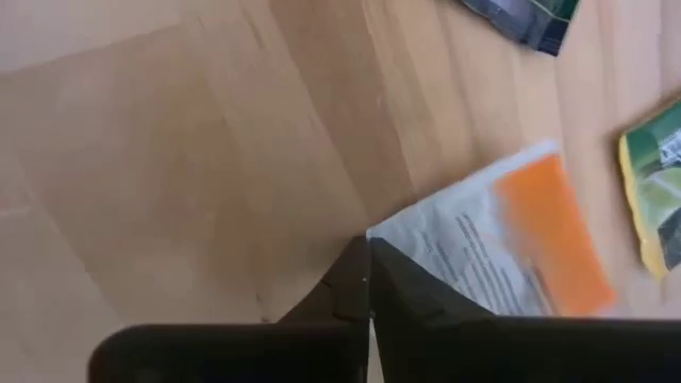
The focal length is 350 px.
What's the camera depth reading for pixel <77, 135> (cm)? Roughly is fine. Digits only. 7
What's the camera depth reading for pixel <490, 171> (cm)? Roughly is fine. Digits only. 11
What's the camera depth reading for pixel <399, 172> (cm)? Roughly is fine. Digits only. 10
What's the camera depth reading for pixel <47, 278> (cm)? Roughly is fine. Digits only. 8
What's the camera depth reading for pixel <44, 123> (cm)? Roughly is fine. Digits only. 7
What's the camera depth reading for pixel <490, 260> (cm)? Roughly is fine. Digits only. 12
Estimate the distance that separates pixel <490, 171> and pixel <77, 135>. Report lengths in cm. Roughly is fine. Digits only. 11
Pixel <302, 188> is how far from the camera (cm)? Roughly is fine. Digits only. 9
